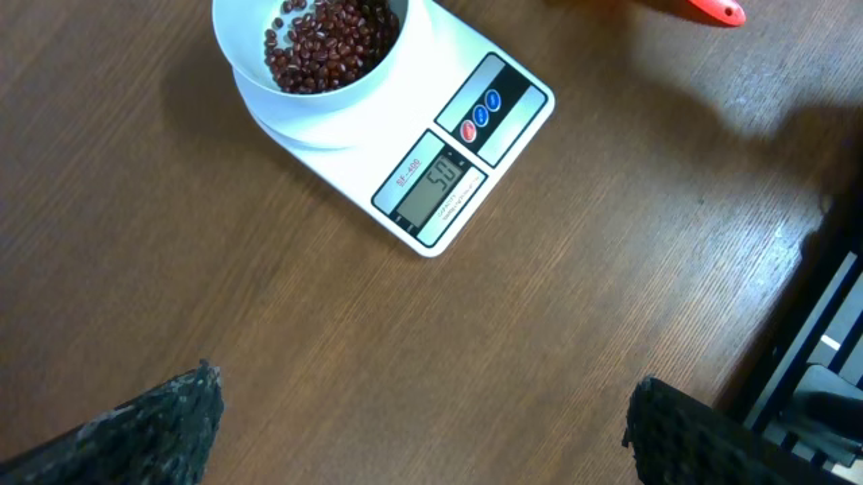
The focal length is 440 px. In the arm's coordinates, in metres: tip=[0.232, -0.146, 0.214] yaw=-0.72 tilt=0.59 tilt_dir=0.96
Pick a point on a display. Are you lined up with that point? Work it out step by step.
Display: pixel (433, 187)
Going straight down, the gripper lands at: (452, 330)
Gap right in the image ≈ -0.014 m
Gap up in the image ≈ 0.101 m
Image right, in the arm's axes = (cos(yaw), sin(yaw)) = (cos(-0.72), sin(-0.72)) = (0.752, -0.659)
Image up, in the arm's axes = (-sin(yaw), cos(yaw)) = (0.659, 0.752)
Move = gap right × image right + gap up × image up = -0.014 × (0.752, -0.659) + 0.101 × (0.659, 0.752) = (0.056, 0.085) m
New position = tip + move = (0.232, -0.146) + (0.056, 0.085) = (0.288, -0.061) m
Distance to move = √(0.056² + 0.085²) = 0.102 m
Lined up (within 0.02 m)? 0.102 ≥ 0.02, so no
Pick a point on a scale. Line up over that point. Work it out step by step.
Scale: pixel (414, 150)
Going straight down, the gripper lands at: (452, 330)
Gap right in the image ≈ -0.027 m
Gap up in the image ≈ 0.128 m
Image right, in the arm's axes = (cos(yaw), sin(yaw)) = (cos(-0.72), sin(-0.72)) = (0.752, -0.659)
Image up, in the arm's axes = (-sin(yaw), cos(yaw)) = (0.659, 0.752)
Move = gap right × image right + gap up × image up = -0.027 × (0.752, -0.659) + 0.128 × (0.659, 0.752) = (0.064, 0.114) m
New position = tip + move = (0.232, -0.146) + (0.064, 0.114) = (0.296, -0.032) m
Distance to move = √(0.064² + 0.114²) = 0.131 m
Lined up already (within 0.02 m)? 0.131 ≥ 0.02, so no
